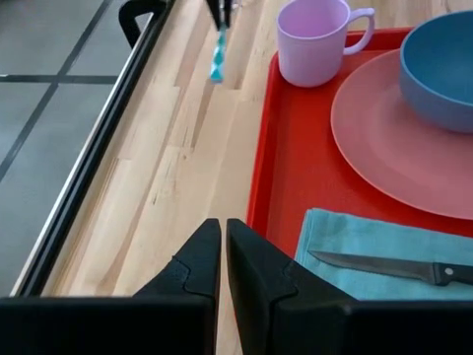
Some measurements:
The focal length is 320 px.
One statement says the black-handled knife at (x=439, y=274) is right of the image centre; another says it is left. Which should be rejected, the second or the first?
The second.
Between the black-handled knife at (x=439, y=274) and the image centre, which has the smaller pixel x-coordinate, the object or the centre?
The centre.
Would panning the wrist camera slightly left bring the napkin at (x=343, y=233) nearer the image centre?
No.
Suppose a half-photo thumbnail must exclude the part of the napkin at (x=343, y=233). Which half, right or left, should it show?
Left.
